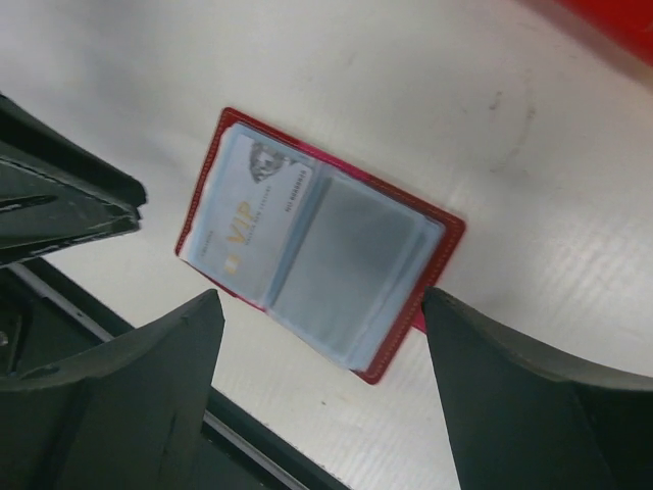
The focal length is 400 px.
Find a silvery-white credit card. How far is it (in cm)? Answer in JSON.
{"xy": [261, 183], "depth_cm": 23.6}
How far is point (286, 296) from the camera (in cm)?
23.6
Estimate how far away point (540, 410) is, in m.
0.07
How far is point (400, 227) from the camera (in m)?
0.21
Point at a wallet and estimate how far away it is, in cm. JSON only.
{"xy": [300, 234], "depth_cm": 22.9}
